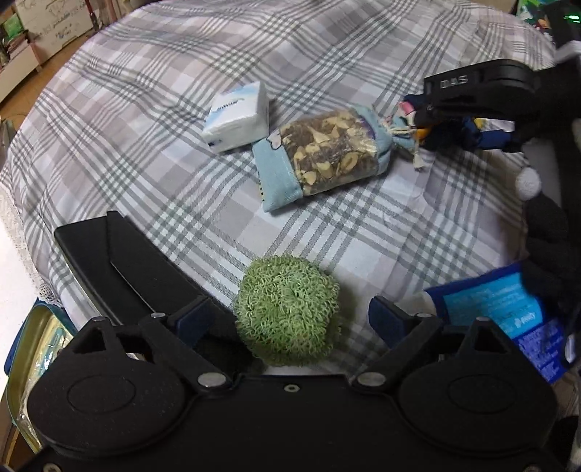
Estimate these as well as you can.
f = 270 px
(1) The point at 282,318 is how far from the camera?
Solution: ~5.1 inches
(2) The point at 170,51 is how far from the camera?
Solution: ~10.3 inches
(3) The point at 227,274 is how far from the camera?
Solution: ~7.3 inches
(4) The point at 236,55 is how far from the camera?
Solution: ~10.4 inches
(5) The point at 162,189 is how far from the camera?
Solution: ~8.3 inches
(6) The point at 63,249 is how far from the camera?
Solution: ~5.4 inches
